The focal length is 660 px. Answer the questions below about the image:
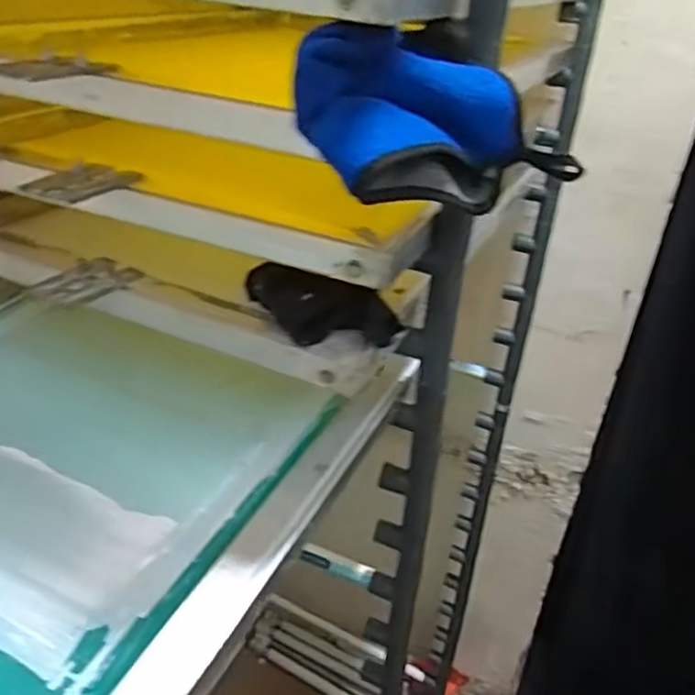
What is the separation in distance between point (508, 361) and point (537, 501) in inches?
15.48

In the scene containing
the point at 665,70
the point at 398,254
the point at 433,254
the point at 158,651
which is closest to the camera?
the point at 158,651

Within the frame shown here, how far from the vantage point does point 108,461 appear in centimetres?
61.3

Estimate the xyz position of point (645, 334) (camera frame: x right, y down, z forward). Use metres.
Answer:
(0.518, -0.023, 1.142)

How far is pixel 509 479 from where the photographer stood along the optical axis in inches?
52.14

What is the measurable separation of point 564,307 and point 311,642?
1089 mm

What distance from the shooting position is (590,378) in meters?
1.159

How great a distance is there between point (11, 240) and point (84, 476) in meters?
0.221

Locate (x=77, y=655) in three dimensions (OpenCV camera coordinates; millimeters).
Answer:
(-161, 183, 392)

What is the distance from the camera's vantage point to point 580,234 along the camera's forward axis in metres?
1.054

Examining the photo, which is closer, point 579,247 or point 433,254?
point 433,254

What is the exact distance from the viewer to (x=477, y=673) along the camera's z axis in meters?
1.570

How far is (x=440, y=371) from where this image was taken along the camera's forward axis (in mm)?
565

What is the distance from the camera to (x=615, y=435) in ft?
4.128

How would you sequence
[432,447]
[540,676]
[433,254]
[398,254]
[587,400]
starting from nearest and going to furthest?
[398,254] → [433,254] → [432,447] → [587,400] → [540,676]

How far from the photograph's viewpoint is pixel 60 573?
466 mm

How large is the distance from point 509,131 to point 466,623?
136.3 centimetres

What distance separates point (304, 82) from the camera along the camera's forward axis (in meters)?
0.358

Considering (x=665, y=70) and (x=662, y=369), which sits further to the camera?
(x=662, y=369)

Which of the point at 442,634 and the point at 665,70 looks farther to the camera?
the point at 442,634

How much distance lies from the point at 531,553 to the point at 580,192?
77.8 centimetres

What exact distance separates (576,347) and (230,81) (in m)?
0.720

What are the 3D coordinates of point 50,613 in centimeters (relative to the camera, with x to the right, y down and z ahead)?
(-18.7, 16.8, 41.5)
